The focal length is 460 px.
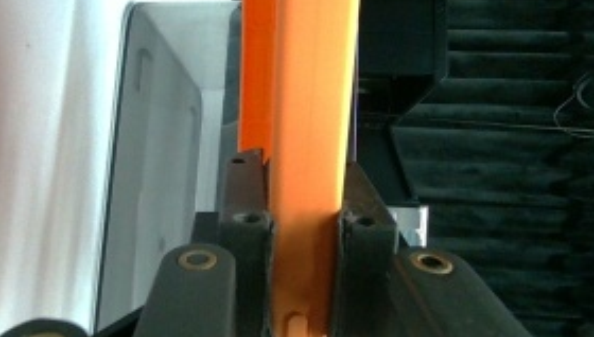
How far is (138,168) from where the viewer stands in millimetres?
214

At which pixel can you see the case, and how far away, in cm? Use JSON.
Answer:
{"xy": [302, 111], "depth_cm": 7.4}

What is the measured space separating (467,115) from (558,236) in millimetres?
581

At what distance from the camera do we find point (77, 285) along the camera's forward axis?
15.8 centimetres

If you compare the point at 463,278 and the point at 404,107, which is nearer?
the point at 463,278

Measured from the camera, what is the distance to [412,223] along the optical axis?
1.525 metres

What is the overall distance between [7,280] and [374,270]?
0.100m

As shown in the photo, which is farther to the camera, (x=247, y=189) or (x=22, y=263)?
(x=22, y=263)

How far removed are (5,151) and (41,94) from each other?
0.076 ft

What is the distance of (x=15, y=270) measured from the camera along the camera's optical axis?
0.120 meters

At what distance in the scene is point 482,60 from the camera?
6.475ft

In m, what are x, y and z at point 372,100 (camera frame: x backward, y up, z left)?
(-1.738, 0.252, -0.272)

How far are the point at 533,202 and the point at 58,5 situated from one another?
2.068 metres

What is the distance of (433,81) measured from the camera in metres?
1.342

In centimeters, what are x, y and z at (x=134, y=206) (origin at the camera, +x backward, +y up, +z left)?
(-21.0, -1.8, 7.6)

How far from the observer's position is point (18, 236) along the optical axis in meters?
0.120

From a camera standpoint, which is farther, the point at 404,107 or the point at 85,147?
the point at 404,107

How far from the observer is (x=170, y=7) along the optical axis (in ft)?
0.640
